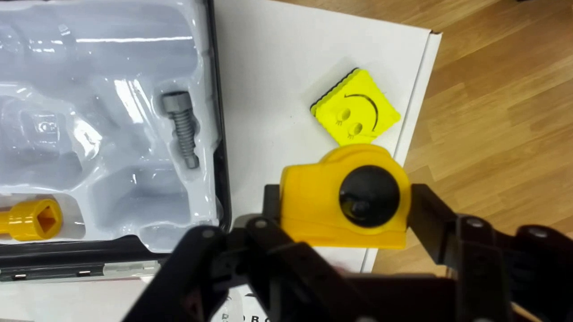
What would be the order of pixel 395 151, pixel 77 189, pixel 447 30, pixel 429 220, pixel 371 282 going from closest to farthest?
pixel 371 282 → pixel 429 220 → pixel 77 189 → pixel 395 151 → pixel 447 30

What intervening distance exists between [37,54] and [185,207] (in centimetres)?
15.2

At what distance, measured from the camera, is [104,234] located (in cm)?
24.6

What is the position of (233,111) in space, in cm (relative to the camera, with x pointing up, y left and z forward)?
(4.2, 4.3, 27.0)

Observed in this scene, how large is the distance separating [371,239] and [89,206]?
0.200 meters

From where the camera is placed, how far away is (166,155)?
0.263 meters

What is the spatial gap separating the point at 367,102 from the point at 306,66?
0.056 meters

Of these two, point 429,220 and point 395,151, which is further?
point 395,151

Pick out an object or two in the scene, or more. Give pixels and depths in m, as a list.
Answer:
- smiley eraser (358, 108): 0.250 m
- yellow toy tape measure (331, 201): 0.158 m
- grey toy screw (183, 127): 0.220 m

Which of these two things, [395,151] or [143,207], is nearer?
[143,207]

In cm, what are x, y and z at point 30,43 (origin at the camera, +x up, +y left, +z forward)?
(8.5, 18.2, 23.4)

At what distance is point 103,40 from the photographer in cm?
23.1

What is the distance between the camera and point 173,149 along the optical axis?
226 mm

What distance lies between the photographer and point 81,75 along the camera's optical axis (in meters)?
0.238

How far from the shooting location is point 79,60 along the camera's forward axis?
23.8 centimetres

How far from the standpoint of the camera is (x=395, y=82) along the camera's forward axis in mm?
266

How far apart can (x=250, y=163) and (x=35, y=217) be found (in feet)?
0.522

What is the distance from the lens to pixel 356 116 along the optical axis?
25.2 centimetres
